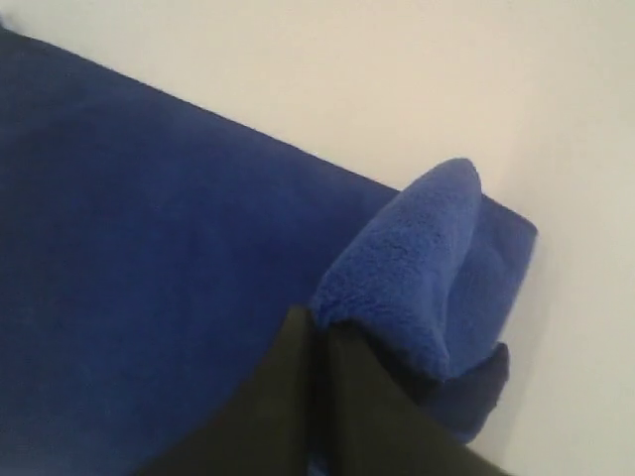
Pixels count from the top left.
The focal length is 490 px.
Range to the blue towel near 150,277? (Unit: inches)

Around 12.6 in.

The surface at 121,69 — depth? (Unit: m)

Around 0.360 m.

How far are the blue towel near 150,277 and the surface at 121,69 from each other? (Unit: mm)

About 156 mm.

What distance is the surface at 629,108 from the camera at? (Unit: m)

Its depth is about 0.331 m.

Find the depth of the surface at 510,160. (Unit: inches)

The surface at 510,160 sits about 13.0 in away.

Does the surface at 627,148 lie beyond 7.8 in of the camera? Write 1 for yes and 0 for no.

1

